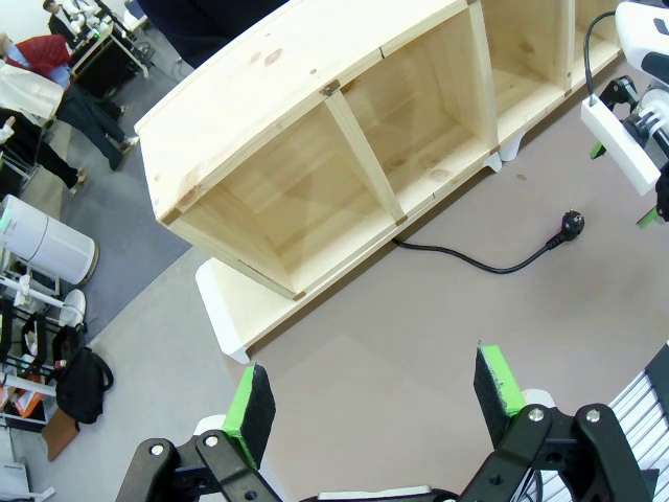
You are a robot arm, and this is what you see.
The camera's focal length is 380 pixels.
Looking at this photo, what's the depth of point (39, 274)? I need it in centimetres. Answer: Approx. 253.5 cm
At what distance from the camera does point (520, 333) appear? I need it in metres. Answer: Approx. 0.479 m
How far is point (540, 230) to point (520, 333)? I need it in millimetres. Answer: Approx. 161 mm
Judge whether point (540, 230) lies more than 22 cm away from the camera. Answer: Yes
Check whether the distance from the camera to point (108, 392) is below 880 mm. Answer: No
